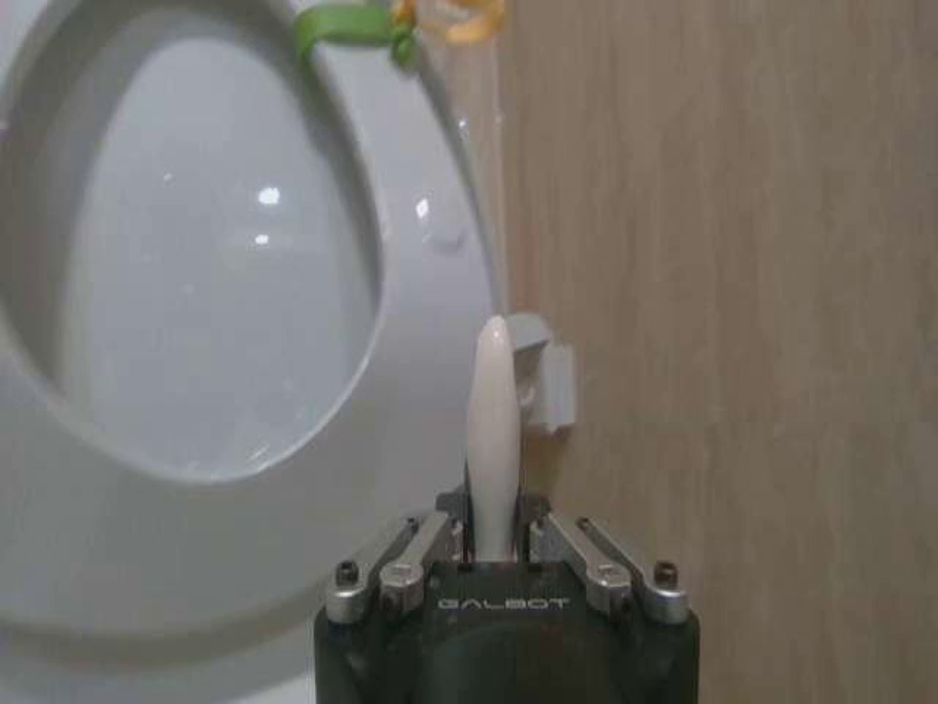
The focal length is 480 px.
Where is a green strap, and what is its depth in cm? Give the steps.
Pixel: (362, 30)
Opposite edges: (293, 29), (412, 37)
Span in the image = sqrt((412 - 293)^2 + (37 - 29)^2) = 119 px
Actual span ≈ 9.4 cm
Distance from the camera = focal length * actual span / span in the image = 480 * 9.4 / 119 = 37.9 cm
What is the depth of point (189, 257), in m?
0.333
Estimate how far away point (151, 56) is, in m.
0.348
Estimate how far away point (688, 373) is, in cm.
56.5
